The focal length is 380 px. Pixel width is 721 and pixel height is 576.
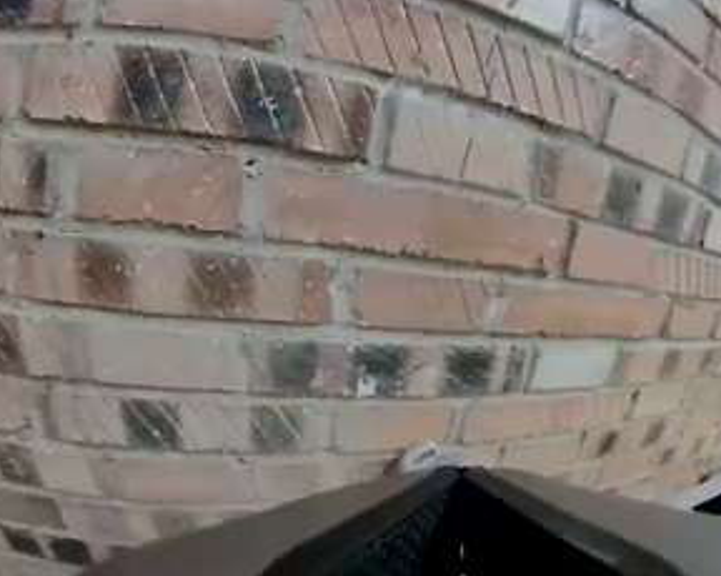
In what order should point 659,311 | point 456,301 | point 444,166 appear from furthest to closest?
point 659,311 → point 456,301 → point 444,166

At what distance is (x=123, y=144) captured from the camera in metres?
0.22

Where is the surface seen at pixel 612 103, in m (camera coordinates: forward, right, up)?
(0.250, 0.201, 0.159)

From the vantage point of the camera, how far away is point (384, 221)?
0.26m

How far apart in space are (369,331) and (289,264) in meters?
0.08

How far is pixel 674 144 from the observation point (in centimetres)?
26.9

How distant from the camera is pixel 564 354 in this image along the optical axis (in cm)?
32.9

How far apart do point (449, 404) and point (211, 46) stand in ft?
1.06

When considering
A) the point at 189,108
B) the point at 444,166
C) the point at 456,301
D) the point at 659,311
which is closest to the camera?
the point at 189,108

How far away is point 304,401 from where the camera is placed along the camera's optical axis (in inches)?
11.85

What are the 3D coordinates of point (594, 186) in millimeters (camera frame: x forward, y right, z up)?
(274, 195, 90)

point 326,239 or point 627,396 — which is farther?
point 627,396

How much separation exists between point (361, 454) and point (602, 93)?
1.233ft

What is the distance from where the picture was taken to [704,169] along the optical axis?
28.4cm

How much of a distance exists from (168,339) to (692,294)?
0.53m

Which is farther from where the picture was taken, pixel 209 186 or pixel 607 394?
pixel 607 394

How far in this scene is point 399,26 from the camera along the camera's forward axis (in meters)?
0.22

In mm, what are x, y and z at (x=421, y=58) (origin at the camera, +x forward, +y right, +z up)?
(228, 34, 153)

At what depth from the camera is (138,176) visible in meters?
0.23

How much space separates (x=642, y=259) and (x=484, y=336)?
189 mm

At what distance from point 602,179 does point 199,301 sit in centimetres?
33.2

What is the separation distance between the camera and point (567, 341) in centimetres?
32.5

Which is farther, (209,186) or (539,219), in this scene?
(539,219)
